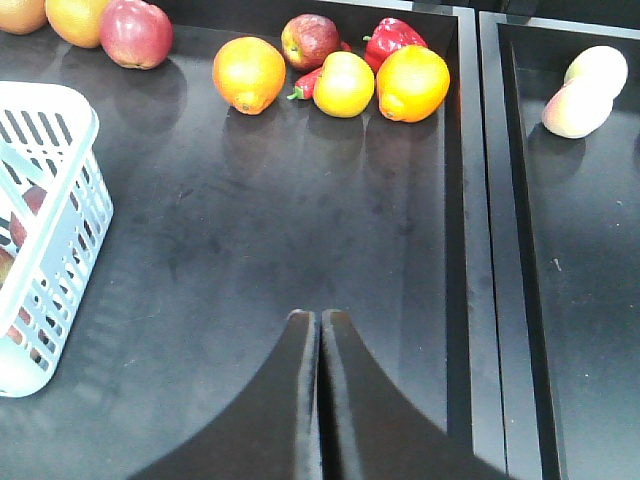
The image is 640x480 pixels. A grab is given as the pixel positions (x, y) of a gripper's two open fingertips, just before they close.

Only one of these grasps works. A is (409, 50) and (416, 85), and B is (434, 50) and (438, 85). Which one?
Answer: A

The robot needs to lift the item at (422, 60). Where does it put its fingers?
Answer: [[390, 80], [439, 53]]

